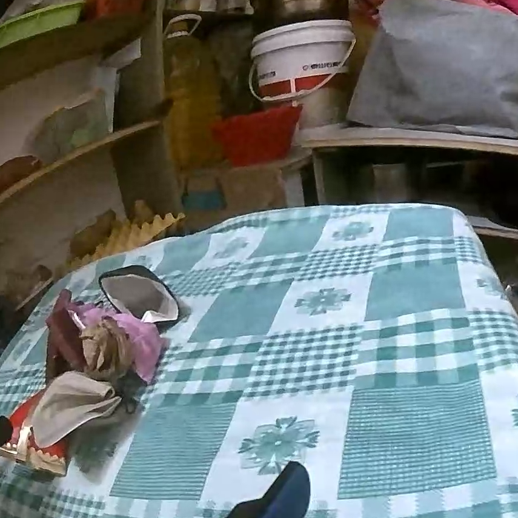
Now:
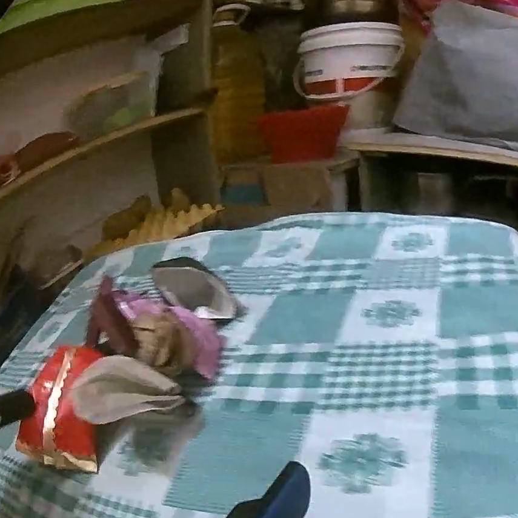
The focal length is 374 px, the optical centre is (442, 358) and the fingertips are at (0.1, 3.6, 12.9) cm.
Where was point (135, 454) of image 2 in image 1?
[88, 452]
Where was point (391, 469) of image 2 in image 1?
[305, 449]
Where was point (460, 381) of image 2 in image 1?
[380, 361]
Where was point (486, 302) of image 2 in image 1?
[419, 281]
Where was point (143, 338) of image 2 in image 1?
[85, 346]
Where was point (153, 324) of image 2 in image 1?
[91, 332]
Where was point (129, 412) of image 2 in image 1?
[78, 422]
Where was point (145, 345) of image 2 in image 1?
[87, 353]
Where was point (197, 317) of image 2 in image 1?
[141, 321]
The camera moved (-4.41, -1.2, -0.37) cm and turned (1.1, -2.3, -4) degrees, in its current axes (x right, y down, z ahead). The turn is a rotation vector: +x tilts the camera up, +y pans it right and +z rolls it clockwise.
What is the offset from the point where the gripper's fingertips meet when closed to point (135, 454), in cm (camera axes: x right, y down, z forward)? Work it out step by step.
In image 1: (88, 452)
Lens distortion: too large to triangulate
Depth by eye ~ 18.6 cm
Right of the camera ~ -21.2 cm
Down from the camera ~ 6.6 cm
Offset = (right, down, depth) - fingertips = (-21.2, 6.6, 18.6) - (0.1, 3.6, 12.9) = (-21.3, 3.0, 5.7) cm
Between the fingers? no
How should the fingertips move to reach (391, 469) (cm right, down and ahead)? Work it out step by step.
In image 1: (305, 449)
Lens distortion: too large to triangulate
Depth by eye ~ 20.0 cm
Right of the camera ~ -2.8 cm
Down from the camera ~ 6.2 cm
Offset = (right, down, depth) - fingertips = (-2.8, 6.2, 20.0) - (0.1, 3.6, 12.9) = (-2.9, 2.6, 7.1) cm
Between the fingers? no
